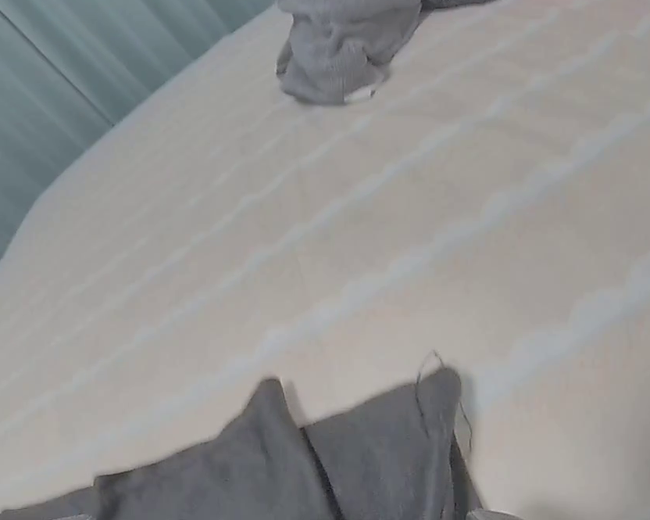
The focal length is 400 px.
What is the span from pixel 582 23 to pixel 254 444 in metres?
0.375

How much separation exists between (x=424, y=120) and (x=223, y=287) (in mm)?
185

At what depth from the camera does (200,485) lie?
0.539 feet

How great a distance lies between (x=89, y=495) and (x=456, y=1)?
54.4 cm

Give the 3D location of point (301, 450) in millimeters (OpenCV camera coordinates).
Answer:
(-8, 75, 151)

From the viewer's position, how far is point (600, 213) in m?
0.172

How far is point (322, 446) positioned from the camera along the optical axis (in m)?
0.152

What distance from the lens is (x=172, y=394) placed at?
232 millimetres

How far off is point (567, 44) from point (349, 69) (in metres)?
0.174

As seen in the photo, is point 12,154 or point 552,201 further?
point 12,154

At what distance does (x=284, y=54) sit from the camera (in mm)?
491

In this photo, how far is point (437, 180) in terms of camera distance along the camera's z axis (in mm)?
240

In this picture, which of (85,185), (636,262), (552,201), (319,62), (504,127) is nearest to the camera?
(636,262)

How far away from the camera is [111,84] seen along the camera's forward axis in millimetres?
1400

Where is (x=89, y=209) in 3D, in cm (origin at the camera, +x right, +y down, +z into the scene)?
(-41.7, -10.2, 65.5)

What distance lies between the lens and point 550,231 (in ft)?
0.589

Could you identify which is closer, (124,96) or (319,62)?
(319,62)

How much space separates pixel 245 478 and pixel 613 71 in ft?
1.035

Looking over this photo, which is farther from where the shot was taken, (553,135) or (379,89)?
(379,89)

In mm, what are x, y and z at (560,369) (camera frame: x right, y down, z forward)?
(90, 38, 139)

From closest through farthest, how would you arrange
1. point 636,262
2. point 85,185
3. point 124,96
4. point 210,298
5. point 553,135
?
1. point 636,262
2. point 553,135
3. point 210,298
4. point 85,185
5. point 124,96

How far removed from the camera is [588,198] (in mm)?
180

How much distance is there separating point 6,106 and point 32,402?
1603mm
